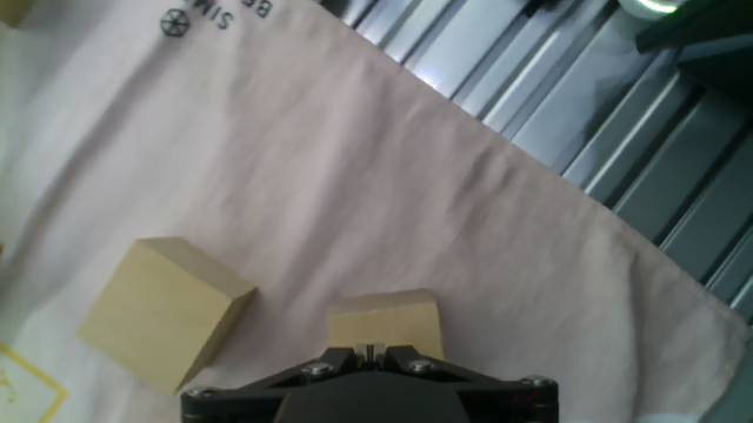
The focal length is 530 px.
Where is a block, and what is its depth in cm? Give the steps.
Position in the image: (162, 316)
Opposite edges: (129, 369), (203, 253)
Apparent size = √((203 - 129)² + (369 - 253)²) = 138 px
Actual size ≈ 7.5 cm
Depth = focal length × actual size / apparent size = 530 × 7.5 / 138 = 28.8 cm
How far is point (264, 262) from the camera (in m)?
0.34
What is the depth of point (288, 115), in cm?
34.0
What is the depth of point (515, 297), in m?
0.34
